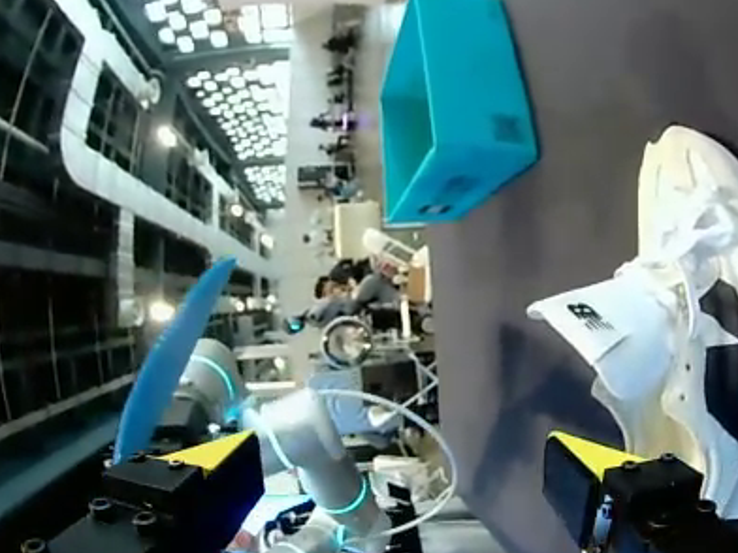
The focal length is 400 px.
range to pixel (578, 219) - 38.9 cm.
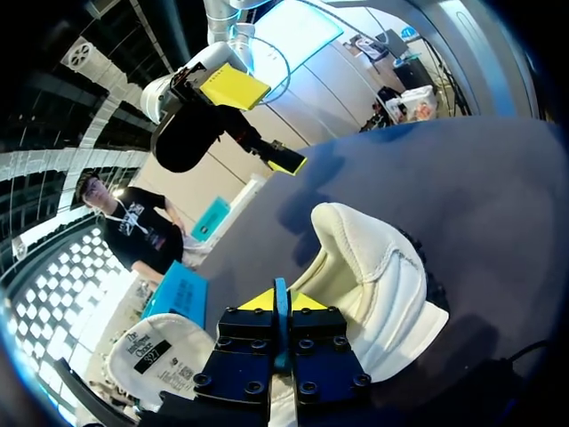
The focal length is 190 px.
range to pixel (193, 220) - 215.0 cm.
